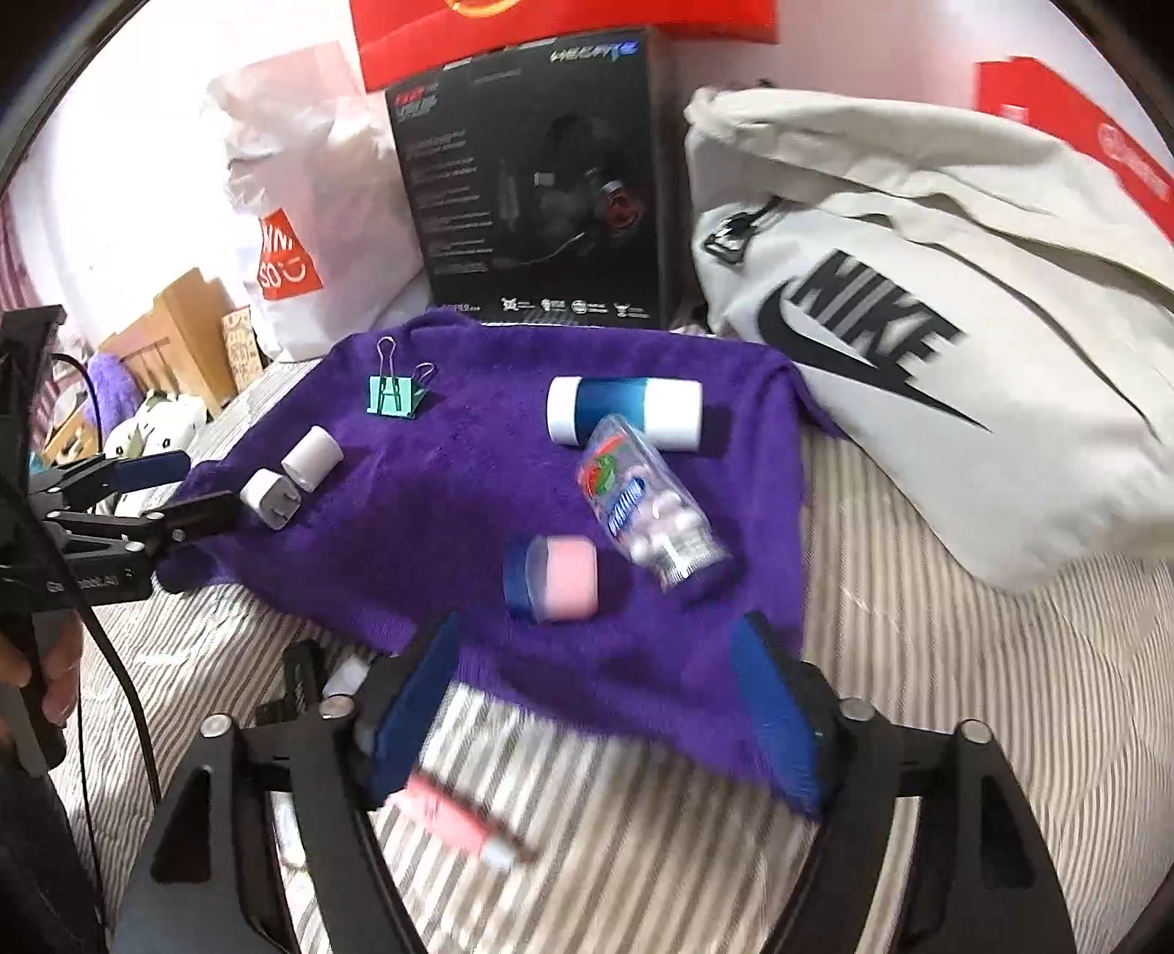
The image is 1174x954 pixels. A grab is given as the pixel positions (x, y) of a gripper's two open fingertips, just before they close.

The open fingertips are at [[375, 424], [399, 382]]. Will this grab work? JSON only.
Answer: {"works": true}

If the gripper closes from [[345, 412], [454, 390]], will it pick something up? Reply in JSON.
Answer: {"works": true}

